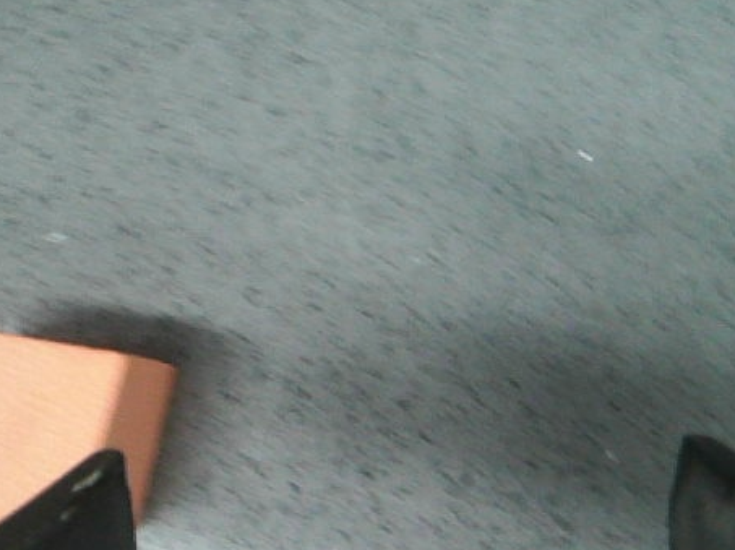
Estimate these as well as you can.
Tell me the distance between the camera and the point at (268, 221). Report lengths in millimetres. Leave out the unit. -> 304
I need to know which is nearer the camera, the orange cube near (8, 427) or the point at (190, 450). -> orange cube near (8, 427)
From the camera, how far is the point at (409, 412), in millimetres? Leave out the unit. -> 291
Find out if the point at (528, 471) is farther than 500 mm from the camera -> No.
